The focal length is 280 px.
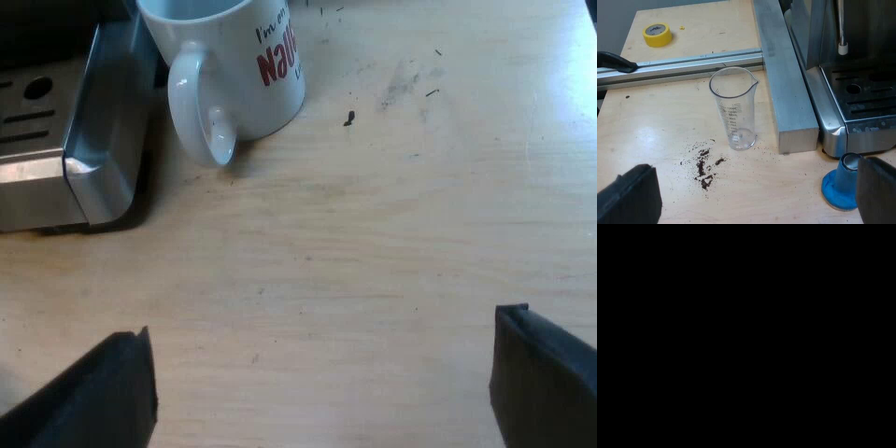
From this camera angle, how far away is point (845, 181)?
0.302 metres

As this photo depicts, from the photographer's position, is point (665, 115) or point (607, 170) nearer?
point (607, 170)

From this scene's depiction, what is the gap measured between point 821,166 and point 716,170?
138 mm

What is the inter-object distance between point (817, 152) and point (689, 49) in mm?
332

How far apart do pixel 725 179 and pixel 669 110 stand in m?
0.160

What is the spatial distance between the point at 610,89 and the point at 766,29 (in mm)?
290

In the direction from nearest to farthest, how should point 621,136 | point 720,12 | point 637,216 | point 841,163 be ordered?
point 637,216
point 841,163
point 621,136
point 720,12

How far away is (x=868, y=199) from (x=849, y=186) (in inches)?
8.18

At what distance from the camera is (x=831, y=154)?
0.357 m

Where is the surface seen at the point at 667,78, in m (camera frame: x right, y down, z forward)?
(-0.144, -0.070, 0.494)

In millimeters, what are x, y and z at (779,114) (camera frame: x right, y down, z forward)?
(38, -6, 366)

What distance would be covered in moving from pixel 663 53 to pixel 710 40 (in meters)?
0.096

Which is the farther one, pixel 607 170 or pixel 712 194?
pixel 607 170

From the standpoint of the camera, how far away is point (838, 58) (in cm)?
40.6

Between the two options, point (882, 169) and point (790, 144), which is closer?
point (882, 169)

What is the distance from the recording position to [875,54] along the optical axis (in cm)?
41.1

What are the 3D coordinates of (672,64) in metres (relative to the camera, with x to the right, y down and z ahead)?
(-0.132, -0.092, 0.486)

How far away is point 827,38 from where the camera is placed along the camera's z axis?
38.2 centimetres

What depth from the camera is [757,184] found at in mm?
357

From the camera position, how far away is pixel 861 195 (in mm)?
117

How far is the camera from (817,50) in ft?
1.298

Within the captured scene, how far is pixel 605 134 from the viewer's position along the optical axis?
431 mm

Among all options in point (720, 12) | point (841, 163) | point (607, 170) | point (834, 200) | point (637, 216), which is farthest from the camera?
point (720, 12)
